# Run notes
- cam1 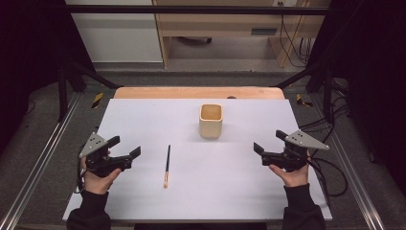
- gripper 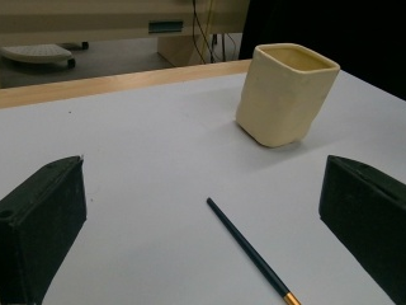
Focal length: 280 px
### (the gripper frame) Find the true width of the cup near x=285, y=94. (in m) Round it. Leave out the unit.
0.10

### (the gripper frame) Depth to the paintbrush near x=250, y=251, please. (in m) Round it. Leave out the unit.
0.24

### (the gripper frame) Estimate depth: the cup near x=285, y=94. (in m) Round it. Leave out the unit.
0.31

